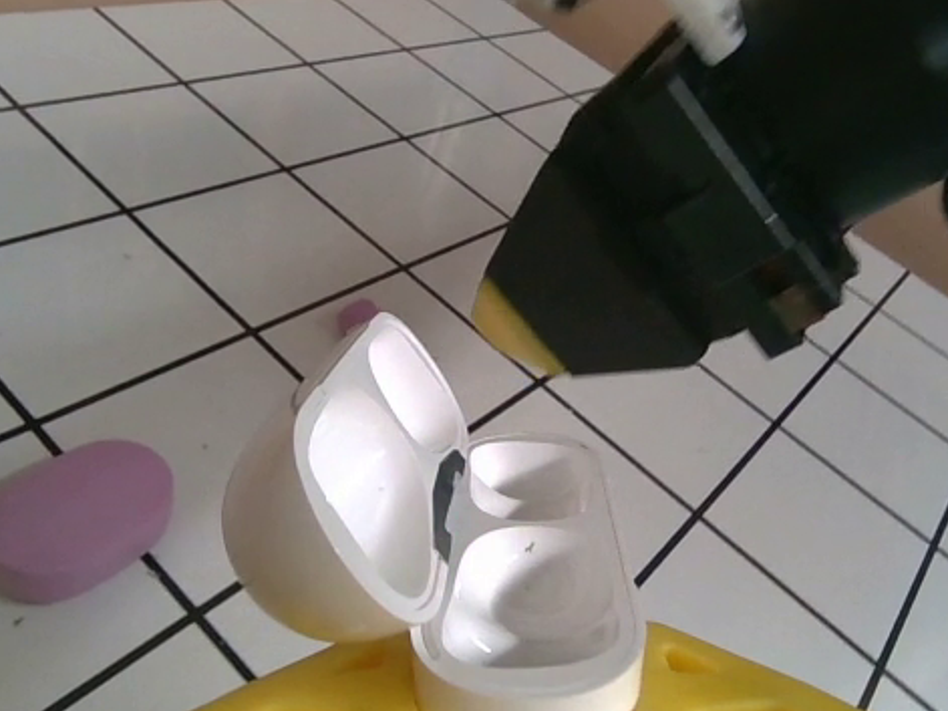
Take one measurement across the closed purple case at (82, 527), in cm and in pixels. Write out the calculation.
Physical size ≈ 4.4 cm
Edge pixels: (56, 458), (103, 582)
Size in the image = √((103 − 56)² + (582 − 458)²) = 133 px
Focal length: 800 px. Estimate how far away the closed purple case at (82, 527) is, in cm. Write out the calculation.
Depth = focal length × physical size / size in the image = 800 × 4.4 / 133 = 26.5 cm
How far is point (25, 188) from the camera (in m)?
0.382
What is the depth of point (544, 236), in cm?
18.4
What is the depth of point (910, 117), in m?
0.152
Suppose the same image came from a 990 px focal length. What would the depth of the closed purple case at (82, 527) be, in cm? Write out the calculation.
Depth = focal length × physical size / size in the image = 990 × 4.4 / 133 = 32.8 cm
